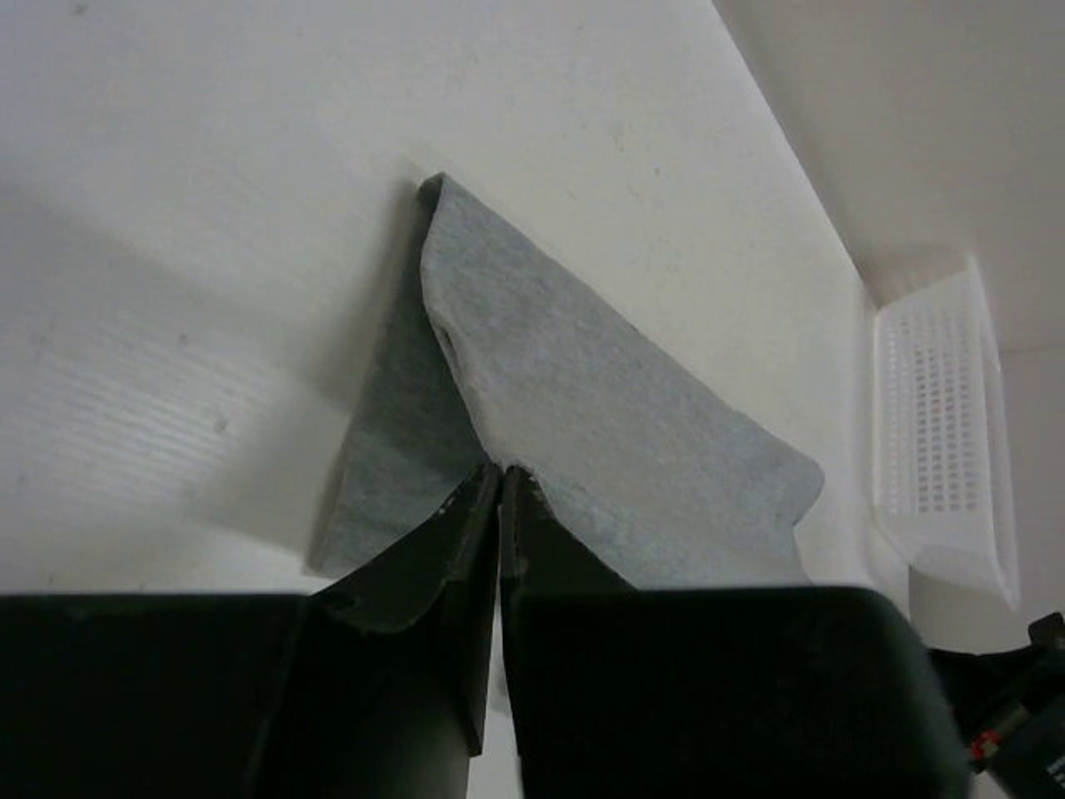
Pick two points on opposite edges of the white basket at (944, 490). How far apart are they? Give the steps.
Physical size ≈ 32.2 cm
Opposite edges: (926, 289), (949, 579)
Size in pixels = √((949 − 926)² + (579 − 289)²) = 291 px
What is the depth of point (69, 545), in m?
0.15
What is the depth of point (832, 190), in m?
0.67
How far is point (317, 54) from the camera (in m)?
0.22
